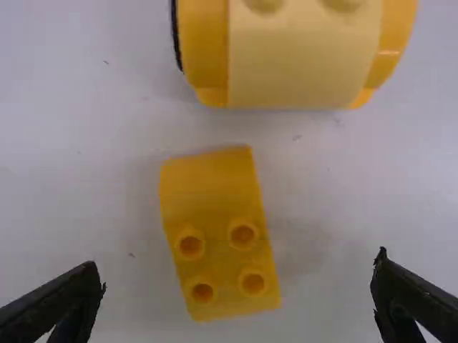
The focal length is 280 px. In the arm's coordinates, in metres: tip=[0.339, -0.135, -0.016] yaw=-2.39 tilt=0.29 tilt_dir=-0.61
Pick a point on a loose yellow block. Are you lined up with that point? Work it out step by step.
Loose yellow block: pixel (218, 231)
Going straight down, the gripper lands at: (236, 275)
Offset right in the picture: about -0.006 m
Offset up in the picture: about 0.018 m
Picture right, in the arm's axes = (cos(yaw), sin(yaw)) = (cos(-2.39), sin(-2.39)) = (-0.731, -0.683)
Picture up, in the arm's axes = (-sin(yaw), cos(yaw)) = (0.683, -0.731)
Move = offset right * picture right + offset up * picture up = -0.006 * (-0.731, -0.683) + 0.018 * (0.683, -0.731) = (0.017, -0.009) m
New position = tip + move = (0.339, -0.135) + (0.017, -0.009) = (0.356, -0.144) m
Distance to move = sqrt(0.017^2 + (-0.009)^2) = 0.019 m
Lined up (within 0.02 m)? 0.019 < 0.02, so yes
